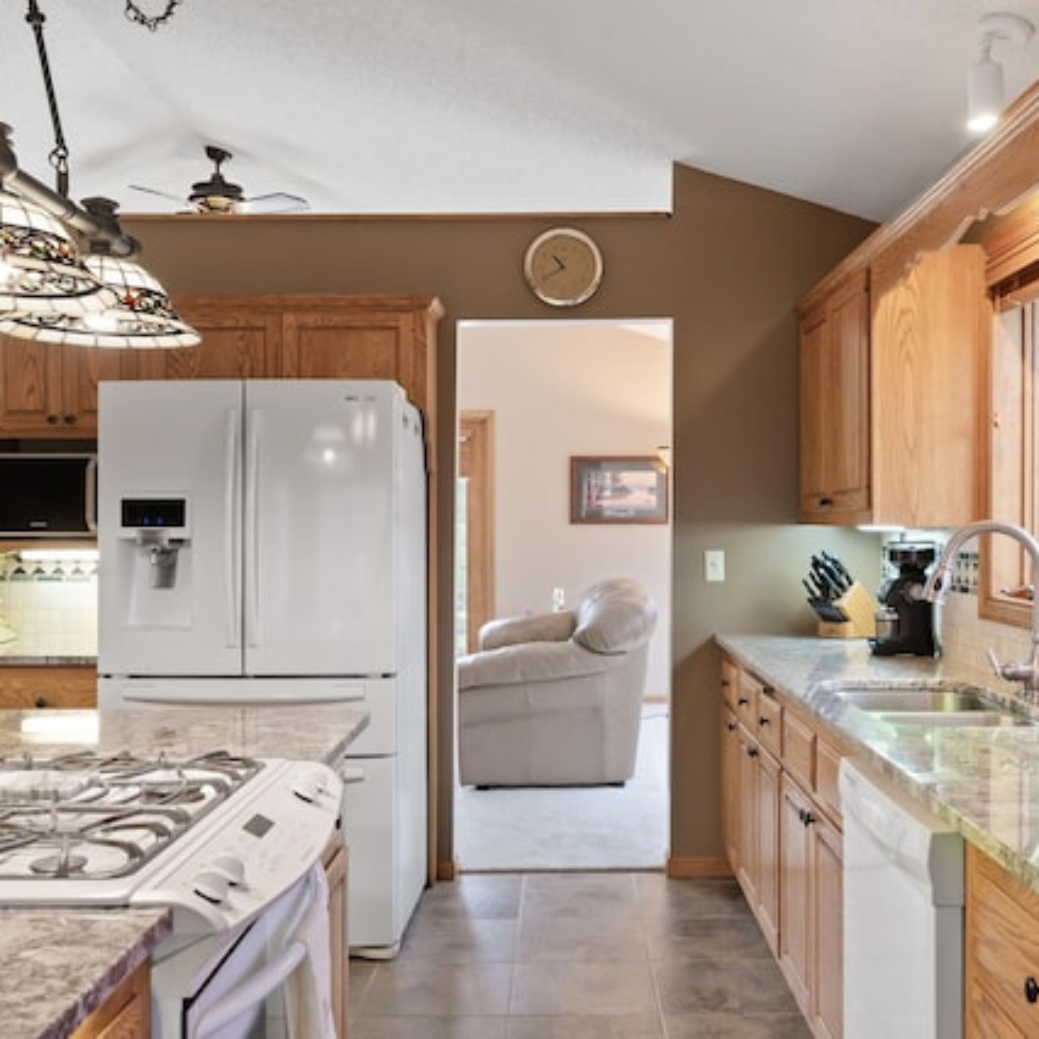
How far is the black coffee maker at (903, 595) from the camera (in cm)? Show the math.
Edge pixels: (903, 548), (903, 655)
Actual span ~ 34.1 cm
Span in the image = 655 - 548 = 107 px
Focal length ~ 1000 px
Depth = focal length * actual span / span in the image = 1000 * 34.1 / 107 = 318.7 cm
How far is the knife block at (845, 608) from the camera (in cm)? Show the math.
Edge pixels: (817, 610), (877, 610)
Actual span ~ 21.9 cm
Span in the image = 877 - 817 = 60 px
Depth = focal length * actual span / span in the image = 1000 * 21.9 / 60 = 365.0 cm
